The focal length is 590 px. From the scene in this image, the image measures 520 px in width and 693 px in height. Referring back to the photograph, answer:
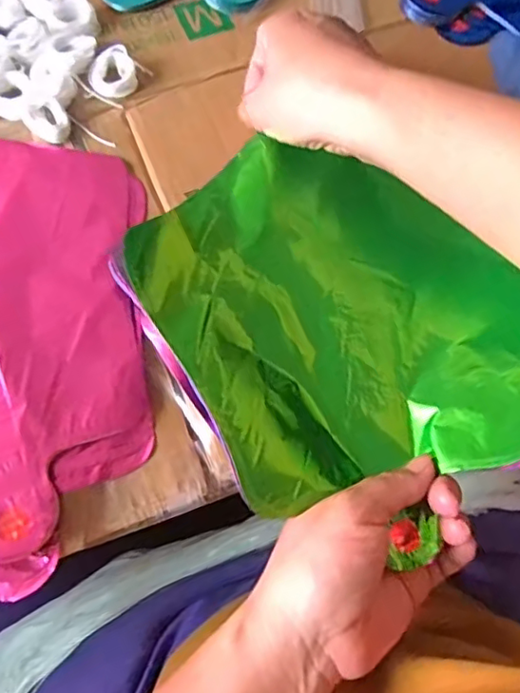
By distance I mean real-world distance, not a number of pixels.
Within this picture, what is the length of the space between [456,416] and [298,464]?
0.086m

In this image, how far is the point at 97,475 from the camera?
303 millimetres

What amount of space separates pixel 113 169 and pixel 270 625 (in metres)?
0.263

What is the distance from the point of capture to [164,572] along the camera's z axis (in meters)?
0.463

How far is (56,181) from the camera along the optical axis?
1.134ft

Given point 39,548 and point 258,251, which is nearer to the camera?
point 39,548

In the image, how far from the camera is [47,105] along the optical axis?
0.356 meters

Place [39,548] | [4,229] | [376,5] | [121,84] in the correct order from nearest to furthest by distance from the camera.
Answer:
[39,548], [4,229], [121,84], [376,5]

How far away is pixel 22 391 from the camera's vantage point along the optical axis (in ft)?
0.992

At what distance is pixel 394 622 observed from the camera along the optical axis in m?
0.289

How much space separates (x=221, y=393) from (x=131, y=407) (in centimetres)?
5.1

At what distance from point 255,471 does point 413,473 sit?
0.078 metres

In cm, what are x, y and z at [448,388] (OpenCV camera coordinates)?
(10.1, 2.2, 31.8)

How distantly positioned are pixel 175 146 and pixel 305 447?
0.660 ft

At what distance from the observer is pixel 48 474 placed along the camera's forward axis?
0.970ft

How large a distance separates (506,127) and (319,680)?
0.796ft

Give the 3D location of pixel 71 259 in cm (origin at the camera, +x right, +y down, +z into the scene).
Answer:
(-10.6, -4.9, 33.0)

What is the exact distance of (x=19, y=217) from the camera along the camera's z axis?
13.23 inches

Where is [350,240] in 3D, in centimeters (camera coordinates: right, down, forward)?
(5.3, -6.3, 34.9)

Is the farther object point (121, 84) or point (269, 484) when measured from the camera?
point (121, 84)

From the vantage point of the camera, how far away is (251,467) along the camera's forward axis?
286mm

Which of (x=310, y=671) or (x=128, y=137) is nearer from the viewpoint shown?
(x=310, y=671)

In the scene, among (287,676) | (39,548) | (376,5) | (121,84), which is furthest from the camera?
(376,5)
